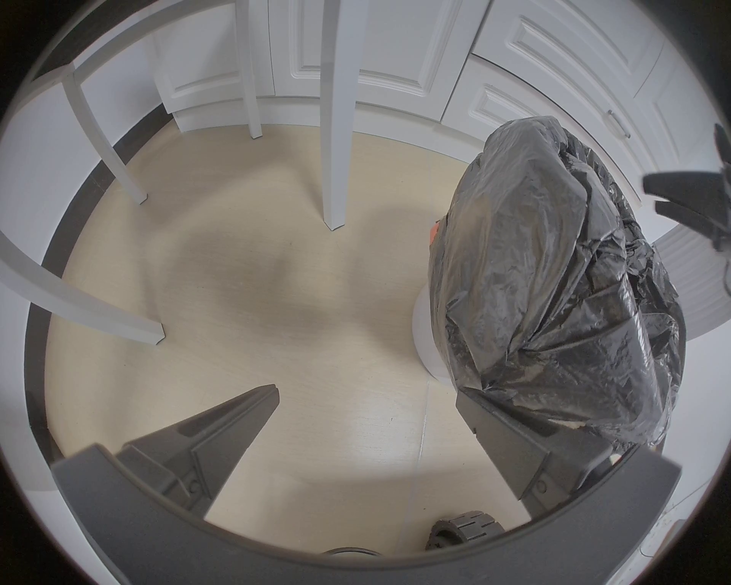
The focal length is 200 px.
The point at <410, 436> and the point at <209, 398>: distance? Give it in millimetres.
about 268 mm

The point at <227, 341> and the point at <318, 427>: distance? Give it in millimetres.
about 161 mm

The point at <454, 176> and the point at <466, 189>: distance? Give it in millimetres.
about 402 mm

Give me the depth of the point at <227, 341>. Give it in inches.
about 8.9 in

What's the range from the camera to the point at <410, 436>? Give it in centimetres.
about 21.8 cm

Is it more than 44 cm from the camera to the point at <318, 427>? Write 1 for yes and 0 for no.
0

